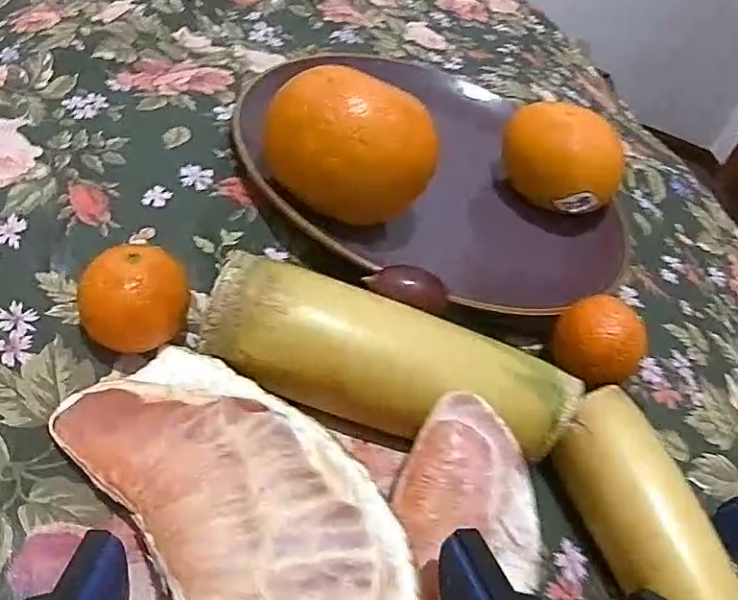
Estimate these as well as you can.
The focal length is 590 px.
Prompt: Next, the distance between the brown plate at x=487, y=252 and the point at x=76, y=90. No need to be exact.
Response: Straight line: 8 inches.

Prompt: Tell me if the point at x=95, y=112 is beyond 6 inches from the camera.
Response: Yes.

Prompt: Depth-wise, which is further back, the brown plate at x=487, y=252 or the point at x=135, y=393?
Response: Farther: the brown plate at x=487, y=252

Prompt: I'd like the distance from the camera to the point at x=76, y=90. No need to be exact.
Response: The point at x=76, y=90 sits about 10 inches away.

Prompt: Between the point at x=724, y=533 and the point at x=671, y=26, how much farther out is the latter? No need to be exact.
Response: That's about 59 inches.

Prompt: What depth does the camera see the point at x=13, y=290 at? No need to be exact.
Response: Maybe 6 inches.

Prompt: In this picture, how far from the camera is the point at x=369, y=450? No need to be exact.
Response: It's 7 inches away.

